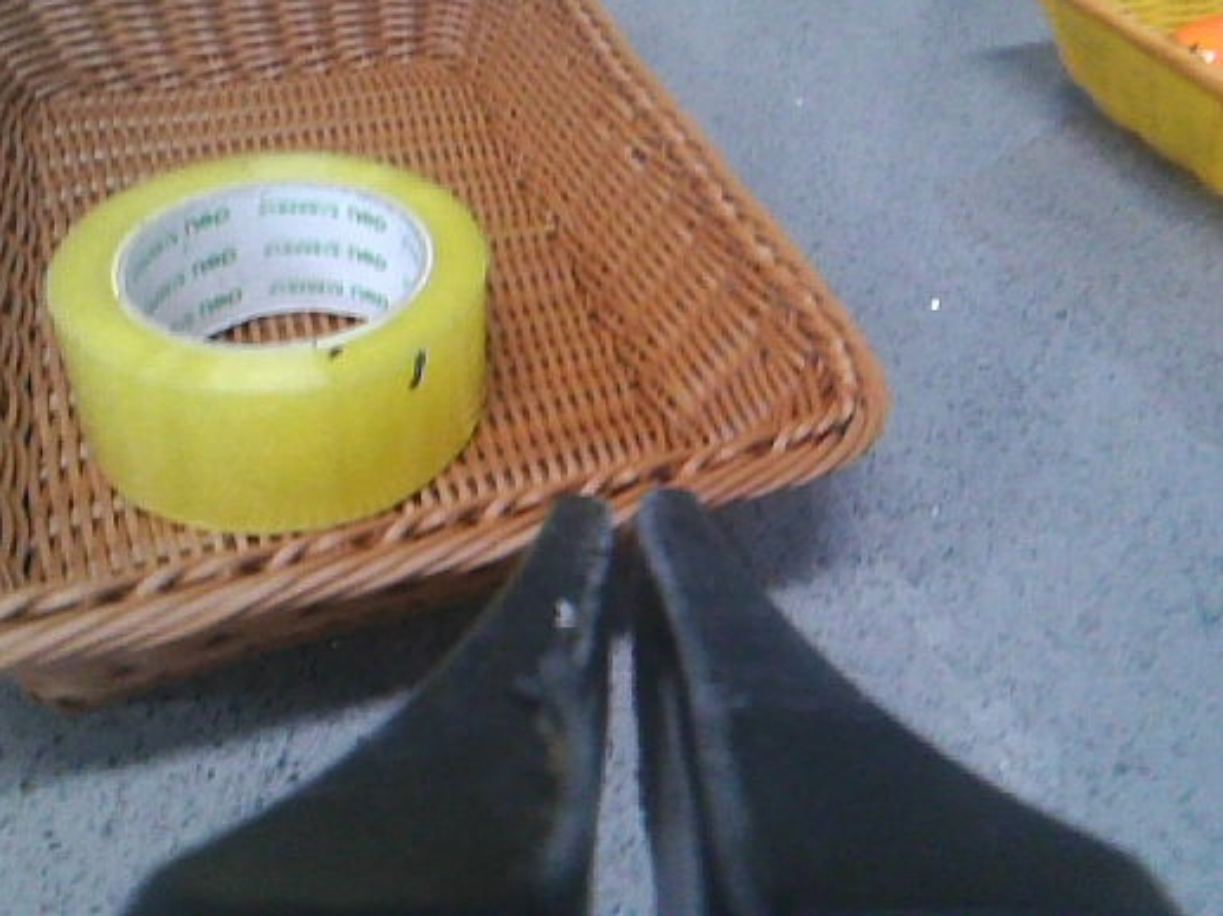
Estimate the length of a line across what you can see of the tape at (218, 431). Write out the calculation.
Physical span ≈ 10.0 cm
Opposite edges: (60, 343), (483, 343)
Apparent span = 483 − 60 = 423 px
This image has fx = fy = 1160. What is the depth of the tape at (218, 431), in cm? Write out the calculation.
Depth = focal length × physical span ÷ apparent span = 1160 × 10.0 ÷ 423 = 27.4 cm
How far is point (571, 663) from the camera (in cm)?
7.8
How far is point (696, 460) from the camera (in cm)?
26.0
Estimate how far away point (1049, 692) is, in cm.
29.9
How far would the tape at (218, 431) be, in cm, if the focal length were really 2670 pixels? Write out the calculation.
Depth = focal length × physical span ÷ apparent span = 2670 × 10.0 ÷ 423 = 63.1 cm
